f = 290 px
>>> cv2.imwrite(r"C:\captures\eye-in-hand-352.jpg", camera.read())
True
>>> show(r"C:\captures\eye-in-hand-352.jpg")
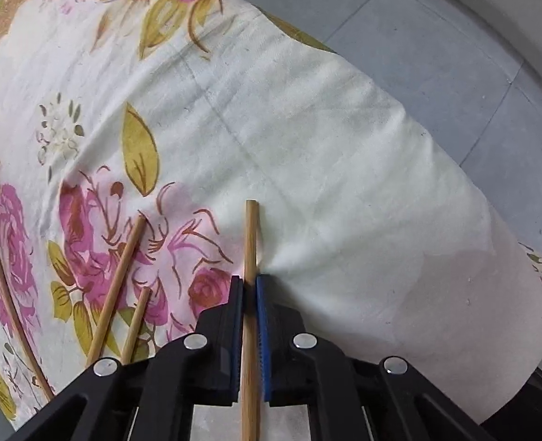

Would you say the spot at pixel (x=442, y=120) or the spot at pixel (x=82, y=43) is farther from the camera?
The spot at pixel (x=442, y=120).
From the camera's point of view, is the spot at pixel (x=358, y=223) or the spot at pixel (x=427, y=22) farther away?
The spot at pixel (x=427, y=22).
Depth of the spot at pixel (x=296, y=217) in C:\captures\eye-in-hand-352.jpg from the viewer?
About 0.122 m.
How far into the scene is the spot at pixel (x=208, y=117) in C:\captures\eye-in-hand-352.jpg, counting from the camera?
About 0.130 m.
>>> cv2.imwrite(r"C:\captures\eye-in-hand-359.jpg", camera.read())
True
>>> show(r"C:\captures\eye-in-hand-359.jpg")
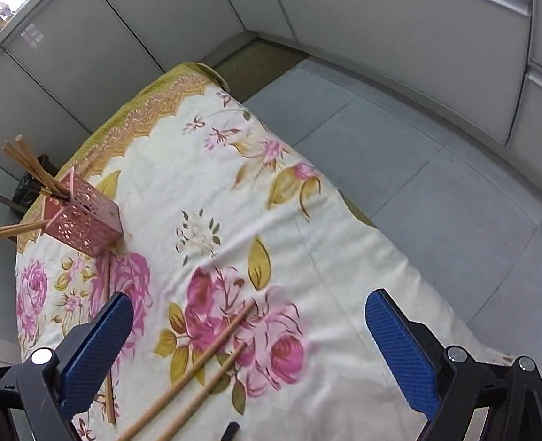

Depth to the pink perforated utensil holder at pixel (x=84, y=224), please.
About 0.325 m.
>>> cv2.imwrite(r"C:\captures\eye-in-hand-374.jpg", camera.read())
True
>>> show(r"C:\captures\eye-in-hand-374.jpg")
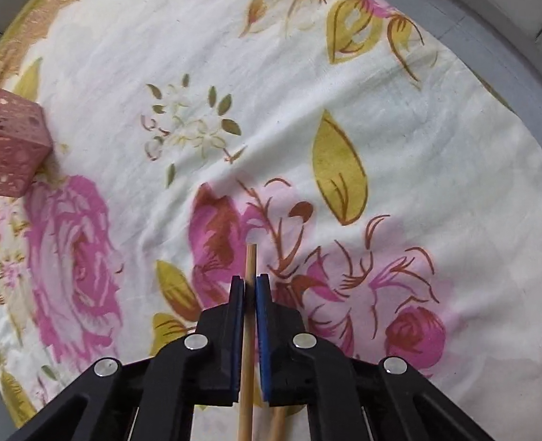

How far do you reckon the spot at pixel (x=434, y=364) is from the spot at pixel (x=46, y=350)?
About 0.287 m.
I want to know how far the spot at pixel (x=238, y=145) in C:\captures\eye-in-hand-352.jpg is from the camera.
About 0.127 m.
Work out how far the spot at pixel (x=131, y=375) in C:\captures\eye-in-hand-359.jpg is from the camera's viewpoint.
About 0.259 m.
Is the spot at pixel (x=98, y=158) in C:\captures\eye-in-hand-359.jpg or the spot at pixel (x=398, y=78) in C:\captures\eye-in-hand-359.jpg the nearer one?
The spot at pixel (x=98, y=158) in C:\captures\eye-in-hand-359.jpg.
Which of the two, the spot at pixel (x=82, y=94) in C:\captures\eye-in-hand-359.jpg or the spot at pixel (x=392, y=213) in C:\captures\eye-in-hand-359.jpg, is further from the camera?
The spot at pixel (x=82, y=94) in C:\captures\eye-in-hand-359.jpg.
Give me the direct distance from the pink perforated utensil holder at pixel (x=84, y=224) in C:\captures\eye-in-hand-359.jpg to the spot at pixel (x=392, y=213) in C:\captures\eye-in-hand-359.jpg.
About 0.558 m.
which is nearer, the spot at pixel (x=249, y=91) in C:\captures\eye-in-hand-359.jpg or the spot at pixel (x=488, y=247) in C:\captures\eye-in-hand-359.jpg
The spot at pixel (x=488, y=247) in C:\captures\eye-in-hand-359.jpg.
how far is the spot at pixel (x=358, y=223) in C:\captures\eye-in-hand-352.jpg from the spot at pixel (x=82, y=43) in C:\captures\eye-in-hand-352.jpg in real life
About 0.227 m.
